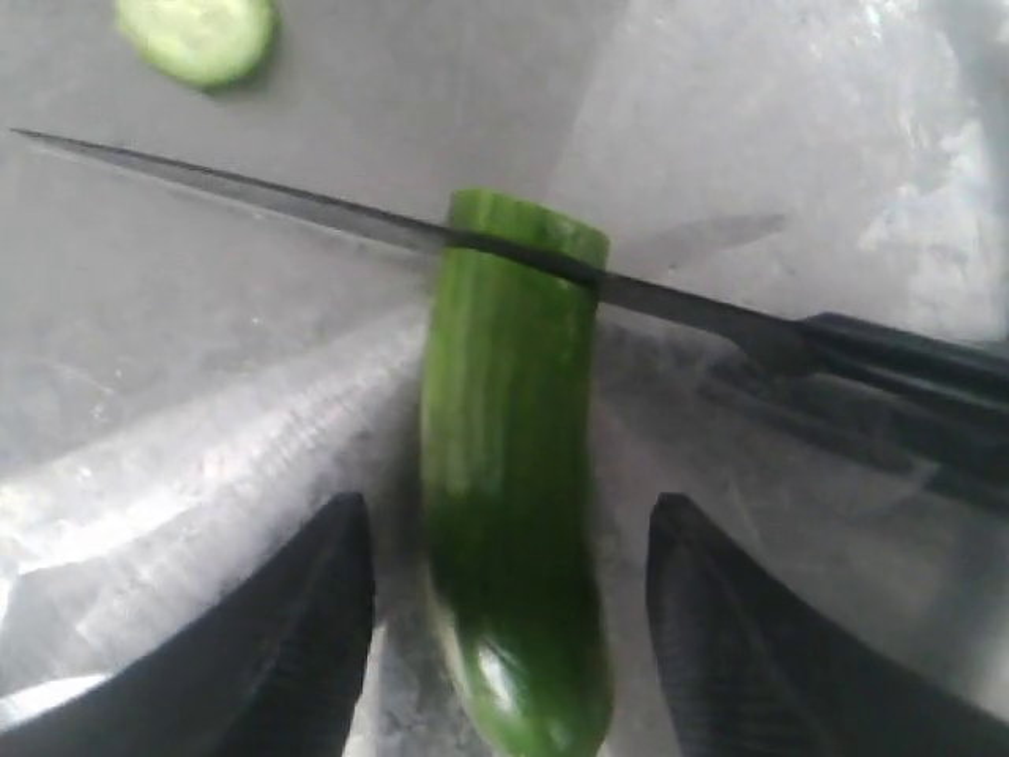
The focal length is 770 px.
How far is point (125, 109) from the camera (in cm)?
12.0
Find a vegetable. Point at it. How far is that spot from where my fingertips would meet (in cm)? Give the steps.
Where the fingertips would meet: at (512, 550), depth: about 12.0 cm
Vegetable: at (513, 522), depth: about 10.7 cm
Forward = object depth - fingertip depth = 10.7 - 12.0 = -1.3 cm
Right of the fingertips: about 0.0 cm
Down from the fingertips: about -0.7 cm
Straight-line distance = sqrt(forward^2 + right^2 + down^2) = sqrt((-1.3)^2 + 0.0^2 + (-0.7)^2) = 1.5 cm
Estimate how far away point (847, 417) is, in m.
0.14
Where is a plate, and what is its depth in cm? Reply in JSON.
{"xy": [189, 395], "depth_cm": 11.9}
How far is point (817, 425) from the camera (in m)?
0.14
